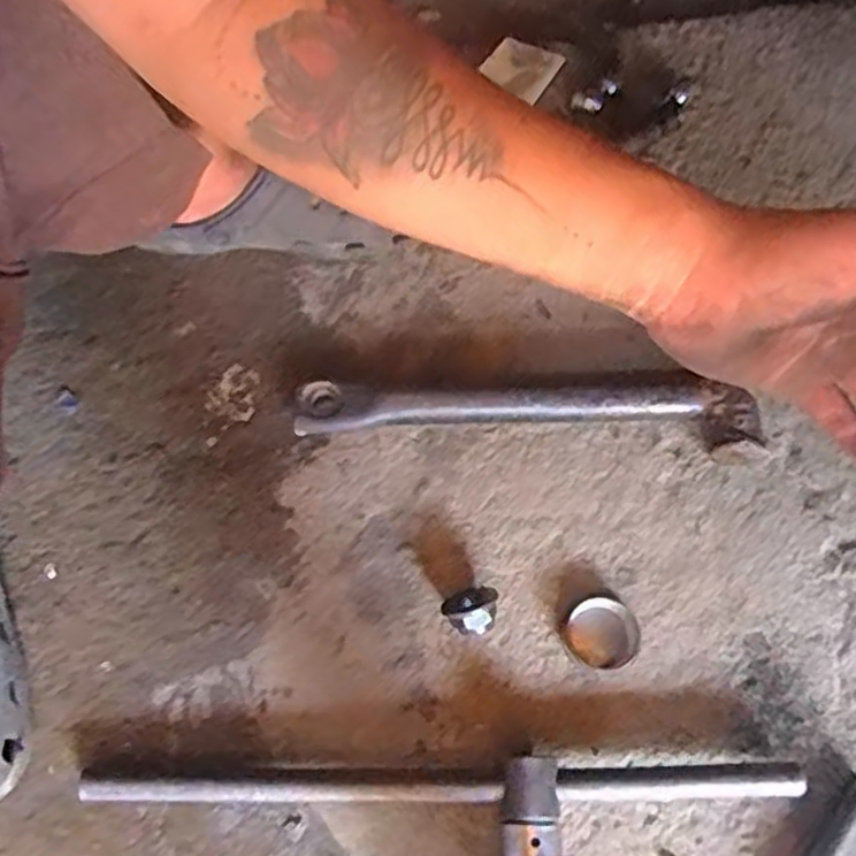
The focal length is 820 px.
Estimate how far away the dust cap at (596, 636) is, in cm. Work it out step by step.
Endpoints: (561, 632), (640, 632)
Actual size ≈ 5.5 cm
Apparent size = 640 - 561 = 79 px
Depth = focal length × actual size / apparent size = 820 × 5.5 / 79 = 57.1 cm
